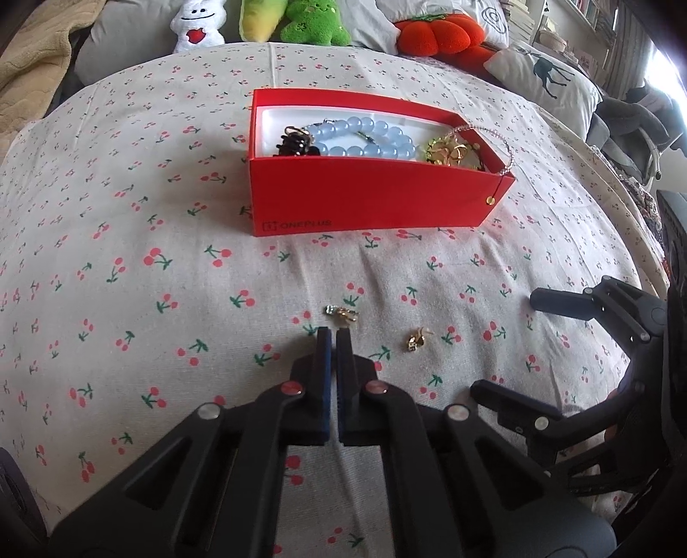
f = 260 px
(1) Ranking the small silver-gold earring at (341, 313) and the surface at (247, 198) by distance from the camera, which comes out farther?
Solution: The surface at (247, 198).
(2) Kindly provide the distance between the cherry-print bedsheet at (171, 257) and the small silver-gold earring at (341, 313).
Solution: About 3.9 inches.
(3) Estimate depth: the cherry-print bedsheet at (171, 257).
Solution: About 5.0 inches.
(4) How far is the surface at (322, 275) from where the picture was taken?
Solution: About 5.6 inches.
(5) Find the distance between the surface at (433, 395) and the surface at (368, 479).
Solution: About 2.0 inches.
